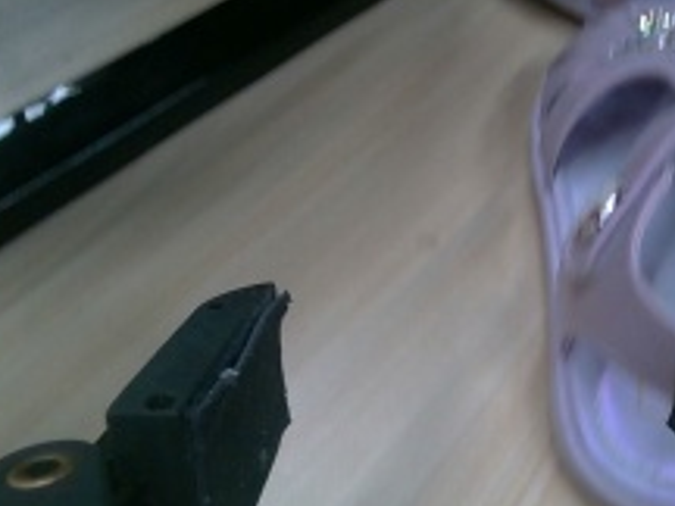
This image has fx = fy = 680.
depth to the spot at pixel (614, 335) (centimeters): 15.4
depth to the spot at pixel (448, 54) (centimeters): 25.9
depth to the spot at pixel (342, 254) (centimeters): 20.4
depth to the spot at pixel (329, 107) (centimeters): 23.8
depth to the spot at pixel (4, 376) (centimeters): 17.8
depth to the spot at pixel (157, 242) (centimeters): 20.3
